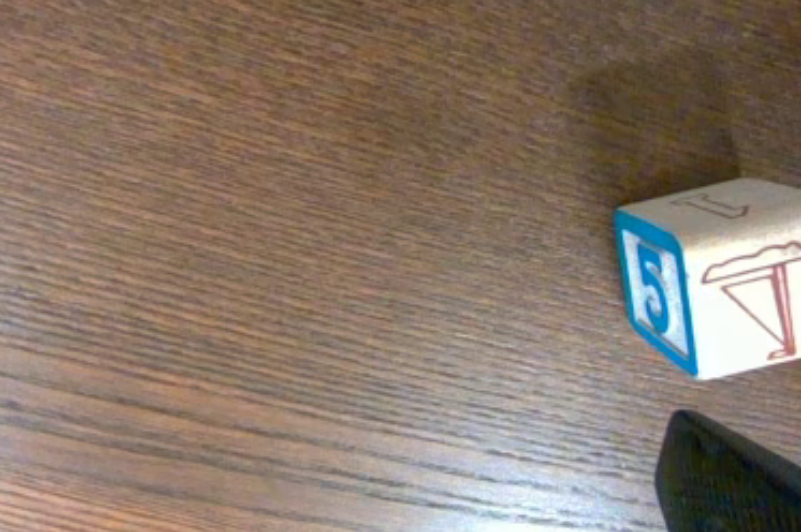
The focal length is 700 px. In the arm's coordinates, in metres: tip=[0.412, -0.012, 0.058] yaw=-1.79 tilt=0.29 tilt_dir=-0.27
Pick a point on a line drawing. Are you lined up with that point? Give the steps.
Line drawing: at (752, 269)
Going straight down, the gripper lands at: (314, 304)
Gap right in the image: about 0.081 m
Gap up in the image: about 0.016 m
Image right, in the arm's axes = (cos(yaw), sin(yaw)) = (cos(-1.79), sin(-1.79)) = (-0.217, -0.976)
Image up, in the arm's axes = (-sin(yaw), cos(yaw)) = (0.976, -0.217)
Move = gap right * image right + gap up * image up = 0.081 * (-0.217, -0.976) + 0.016 * (0.976, -0.217) = (-0.002, -0.083) m
Goal = tip + move = (0.412, -0.012) + (-0.002, -0.083) = (0.410, -0.095) m
Length of the move = sqrt((-0.002)^2 + (-0.083)^2) = 0.083 m
Lined up (within 0.02 m)? 0.083 >= 0.02, so no
